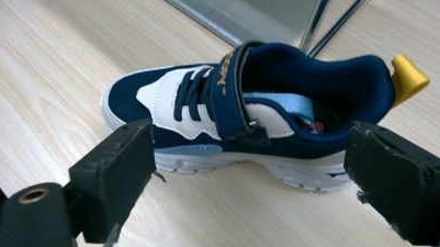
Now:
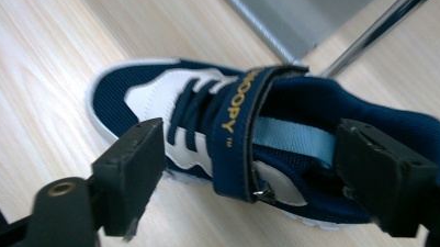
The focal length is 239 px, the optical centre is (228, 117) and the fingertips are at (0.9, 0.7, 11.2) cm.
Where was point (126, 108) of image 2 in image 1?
[138, 103]
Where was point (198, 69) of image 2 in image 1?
[191, 67]
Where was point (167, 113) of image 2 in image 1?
[172, 101]
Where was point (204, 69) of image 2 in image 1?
[196, 66]
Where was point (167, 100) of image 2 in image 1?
[170, 91]
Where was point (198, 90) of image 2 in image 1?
[194, 77]
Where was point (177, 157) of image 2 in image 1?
[184, 130]
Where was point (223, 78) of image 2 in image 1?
[211, 67]
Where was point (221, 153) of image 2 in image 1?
[220, 104]
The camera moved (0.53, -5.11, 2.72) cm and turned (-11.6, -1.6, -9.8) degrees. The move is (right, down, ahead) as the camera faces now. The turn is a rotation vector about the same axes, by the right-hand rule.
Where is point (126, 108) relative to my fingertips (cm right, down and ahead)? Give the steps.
Same point in image 1: (138, 103)
Lens distortion: small
With the camera's turn undone = (138, 103) rotated by (11.6, 1.6, 9.8) degrees = (150, 39)
Shift in y = 39 − 108 = -69 px
Pixels from centre = 39 − 117 = -78 px
Depth = (focal length × move down − pixels from centre × move ahead) ÷ shift = (239 × (-5.11) − (-78) × 2.72) ÷ (-69) = (-1221.29 − (-212.16)) ÷ (-69) = -1009.13 ÷ (-69) = 14.6 cm
Right of the camera = (x − centre x) × depth ÷ focal length = (126 − 228) × 14.6 ÷ 239 = -6.2 cm
Down from the camera = (y − centre y) × depth ÷ focal length = (108 − 117) × 14.6 ÷ 239 = -0.5 cm
From the fingertips = (right, down, depth) − fingertips = (-6.2, -0.5, 14.6) − (0.9, 0.7, 11.2) = (-7.1, -1.2, 3.4) cm
Between the fingers? no
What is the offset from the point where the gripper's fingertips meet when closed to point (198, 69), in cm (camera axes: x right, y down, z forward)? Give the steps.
Same point in image 1: (191, 67)
Lens distortion: small
With the camera's turn undone = (191, 67) rotated by (11.6, 1.6, 9.8) degrees = (209, 8)
Shift in y = 8 − 69 = -61 px
Pixels from centre = 8 − 117 = -109 px
Depth = (focal length × move down − pixels from centre × move ahead) ÷ shift = (239 × (-5.11) − (-109) × 2.72) ÷ (-61) = (-1221.29 − (-296.48)) ÷ (-61) = -924.81 ÷ (-61) = 15.2 cm
Right of the camera = (x − centre x) × depth ÷ focal length = (198 − 228) × 15.2 ÷ 239 = -1.9 cm
Down from the camera = (y − centre y) × depth ÷ focal length = (69 − 117) × 15.2 ÷ 239 = -3.1 cm
From the fingertips = (right, down, depth) − fingertips = (-1.9, -3.1, 15.2) − (0.9, 0.7, 11.2) = (-2.8, -3.8, 4.0) cm
Between the fingers? no
